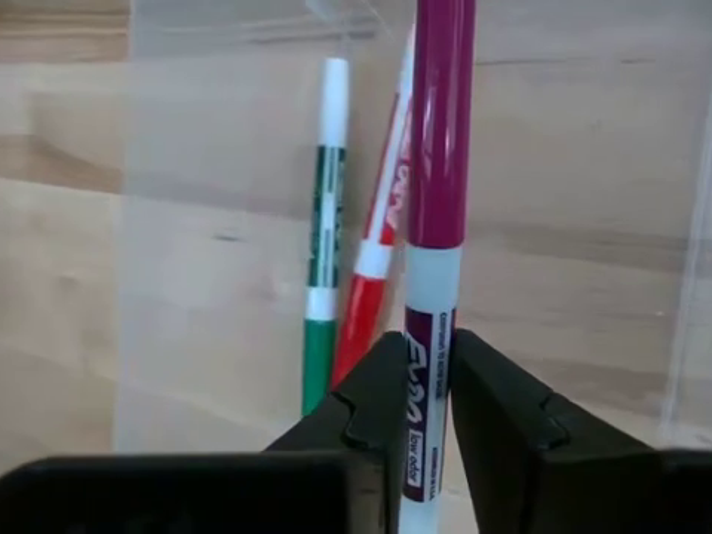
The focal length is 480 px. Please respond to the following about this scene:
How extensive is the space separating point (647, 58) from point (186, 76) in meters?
0.170

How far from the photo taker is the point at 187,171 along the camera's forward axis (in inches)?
8.09

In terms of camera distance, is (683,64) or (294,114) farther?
(294,114)

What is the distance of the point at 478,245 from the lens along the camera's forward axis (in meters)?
0.156

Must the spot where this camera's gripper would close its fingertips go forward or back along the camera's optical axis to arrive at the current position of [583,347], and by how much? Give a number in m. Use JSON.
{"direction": "forward", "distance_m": 0.036}

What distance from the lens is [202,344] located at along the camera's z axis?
20.8cm

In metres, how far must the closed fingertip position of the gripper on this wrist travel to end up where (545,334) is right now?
0.059

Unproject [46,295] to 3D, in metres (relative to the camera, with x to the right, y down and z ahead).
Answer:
(-0.154, 0.014, 0.248)

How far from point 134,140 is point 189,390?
0.113 m

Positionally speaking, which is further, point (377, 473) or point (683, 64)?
point (683, 64)

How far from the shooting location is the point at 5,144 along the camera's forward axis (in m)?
0.253

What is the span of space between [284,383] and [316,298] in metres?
0.047

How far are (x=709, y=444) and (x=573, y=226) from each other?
7.5cm

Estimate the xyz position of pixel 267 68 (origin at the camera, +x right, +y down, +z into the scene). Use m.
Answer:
(-0.033, -0.076, 0.185)

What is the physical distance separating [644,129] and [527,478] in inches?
4.62

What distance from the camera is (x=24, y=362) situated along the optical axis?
0.849ft

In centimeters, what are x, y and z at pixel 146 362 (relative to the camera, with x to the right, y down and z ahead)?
(-9.5, 4.3, 22.3)

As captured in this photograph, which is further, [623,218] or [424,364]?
[623,218]

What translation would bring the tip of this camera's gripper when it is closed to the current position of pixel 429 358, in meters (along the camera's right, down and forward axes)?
(-0.003, 0.000, -0.013)

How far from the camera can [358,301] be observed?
15.9 cm

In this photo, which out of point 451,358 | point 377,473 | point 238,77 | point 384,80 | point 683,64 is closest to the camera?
point 377,473

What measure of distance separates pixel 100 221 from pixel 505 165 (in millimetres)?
184

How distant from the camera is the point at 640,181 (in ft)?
0.443

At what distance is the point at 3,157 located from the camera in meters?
0.254

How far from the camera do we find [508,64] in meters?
0.148

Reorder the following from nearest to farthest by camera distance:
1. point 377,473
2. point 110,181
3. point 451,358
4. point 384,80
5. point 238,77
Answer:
1. point 377,473
2. point 451,358
3. point 384,80
4. point 238,77
5. point 110,181

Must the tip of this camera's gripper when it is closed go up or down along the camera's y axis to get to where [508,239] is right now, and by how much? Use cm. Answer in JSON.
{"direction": "up", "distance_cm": 2.7}
